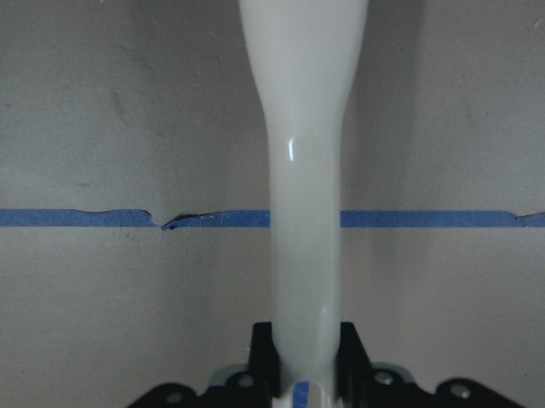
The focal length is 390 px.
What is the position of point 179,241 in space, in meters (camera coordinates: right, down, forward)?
(-0.053, 0.022, 0.211)

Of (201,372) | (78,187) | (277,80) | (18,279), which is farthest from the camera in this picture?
(201,372)

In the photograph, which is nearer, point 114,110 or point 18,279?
point 114,110

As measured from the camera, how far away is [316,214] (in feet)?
0.44

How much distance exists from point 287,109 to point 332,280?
62 mm

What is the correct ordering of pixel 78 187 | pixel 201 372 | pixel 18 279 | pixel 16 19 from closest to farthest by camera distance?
1. pixel 16 19
2. pixel 78 187
3. pixel 18 279
4. pixel 201 372

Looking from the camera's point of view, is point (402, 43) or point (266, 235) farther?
point (266, 235)

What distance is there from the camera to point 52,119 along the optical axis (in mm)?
182

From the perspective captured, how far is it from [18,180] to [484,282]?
0.26m

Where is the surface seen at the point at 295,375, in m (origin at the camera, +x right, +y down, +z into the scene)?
(0.006, 0.062, 0.140)

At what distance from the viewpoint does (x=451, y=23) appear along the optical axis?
0.558ft

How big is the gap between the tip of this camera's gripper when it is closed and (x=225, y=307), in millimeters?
82

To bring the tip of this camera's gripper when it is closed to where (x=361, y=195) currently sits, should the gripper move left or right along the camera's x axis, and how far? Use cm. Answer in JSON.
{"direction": "right", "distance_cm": 3.2}

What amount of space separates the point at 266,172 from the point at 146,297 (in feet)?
0.34

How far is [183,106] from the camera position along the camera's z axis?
18.2 centimetres

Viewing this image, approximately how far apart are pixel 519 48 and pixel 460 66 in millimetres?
27

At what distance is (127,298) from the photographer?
0.23m

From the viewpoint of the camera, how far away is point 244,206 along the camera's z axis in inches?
8.00

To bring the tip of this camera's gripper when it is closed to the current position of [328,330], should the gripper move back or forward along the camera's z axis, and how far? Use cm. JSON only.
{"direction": "back", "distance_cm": 1.9}

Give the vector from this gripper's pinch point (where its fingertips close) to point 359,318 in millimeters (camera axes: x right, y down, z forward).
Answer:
(38, 10, 76)

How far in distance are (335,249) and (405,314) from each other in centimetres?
12.0

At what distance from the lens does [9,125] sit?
18.3 centimetres

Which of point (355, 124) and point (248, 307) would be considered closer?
point (355, 124)

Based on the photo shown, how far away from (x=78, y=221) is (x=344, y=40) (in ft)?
0.52

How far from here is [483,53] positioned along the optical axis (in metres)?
0.18

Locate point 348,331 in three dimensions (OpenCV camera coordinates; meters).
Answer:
(0.027, 0.049, 0.147)

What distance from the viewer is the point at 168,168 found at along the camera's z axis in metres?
0.19
